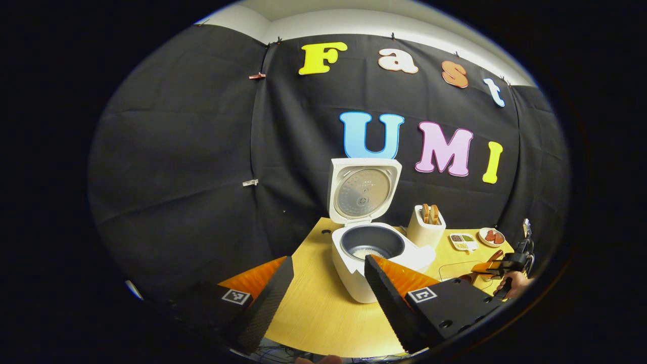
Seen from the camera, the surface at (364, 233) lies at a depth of 54.6 cm.
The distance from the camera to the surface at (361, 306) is 33.0 cm.
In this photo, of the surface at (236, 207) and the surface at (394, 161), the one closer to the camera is the surface at (394, 161).
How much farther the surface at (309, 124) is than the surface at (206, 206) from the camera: 20.6 cm.
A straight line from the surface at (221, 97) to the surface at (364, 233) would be 94.1 cm long.
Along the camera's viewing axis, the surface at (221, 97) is 54.5 cm out.
